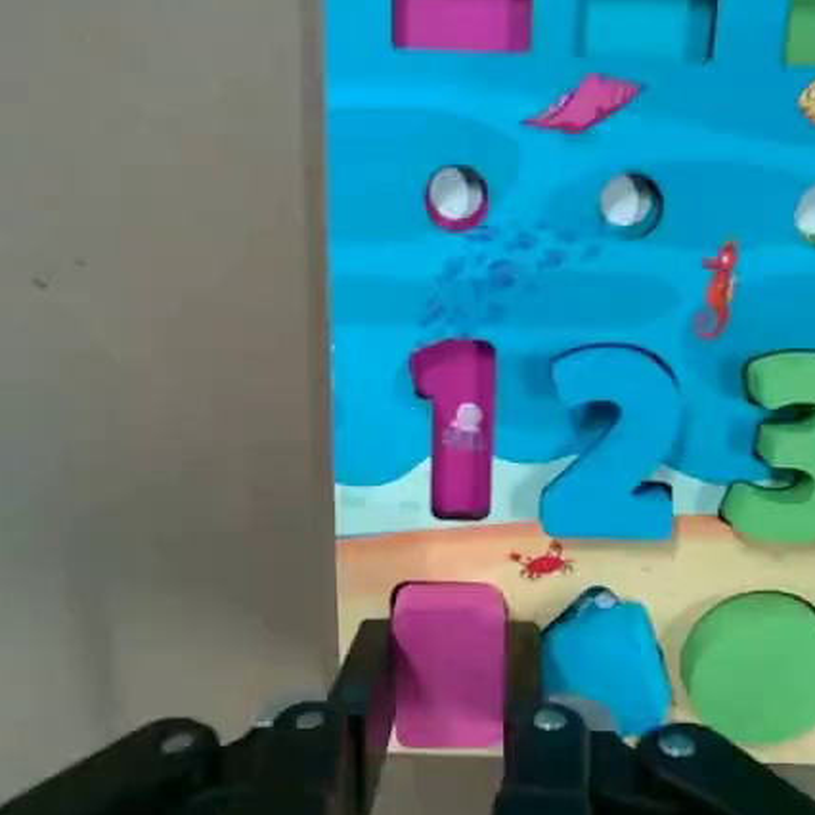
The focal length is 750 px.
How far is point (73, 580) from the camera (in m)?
0.169
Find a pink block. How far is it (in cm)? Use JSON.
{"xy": [446, 624], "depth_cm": 15.3}
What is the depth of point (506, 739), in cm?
11.9
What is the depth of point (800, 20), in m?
0.135
